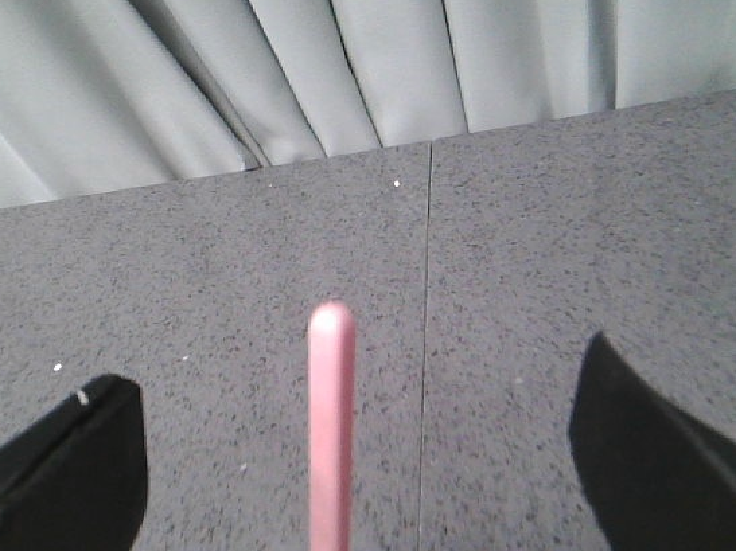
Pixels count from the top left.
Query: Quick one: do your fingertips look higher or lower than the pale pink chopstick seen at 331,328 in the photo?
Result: lower
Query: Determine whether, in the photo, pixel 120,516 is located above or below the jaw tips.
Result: below
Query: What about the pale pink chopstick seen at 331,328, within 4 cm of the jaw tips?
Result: yes
